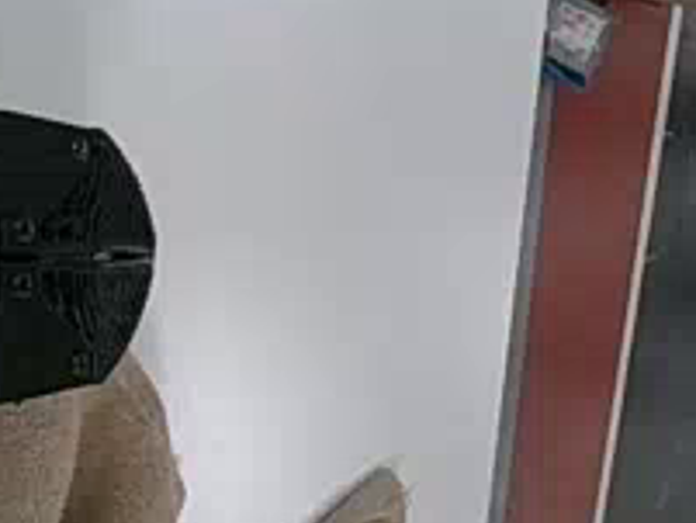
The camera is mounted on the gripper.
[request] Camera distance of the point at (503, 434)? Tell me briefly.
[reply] Relative to the camera, the point at (503, 434) sits at a depth of 237 cm.
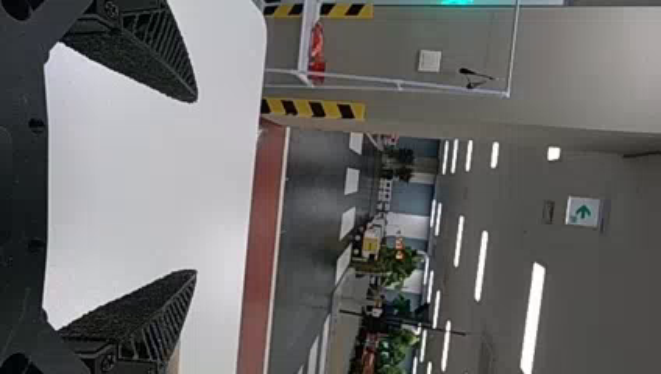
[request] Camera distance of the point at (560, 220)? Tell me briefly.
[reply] Relative to the camera, the point at (560, 220) sits at a depth of 343 cm.
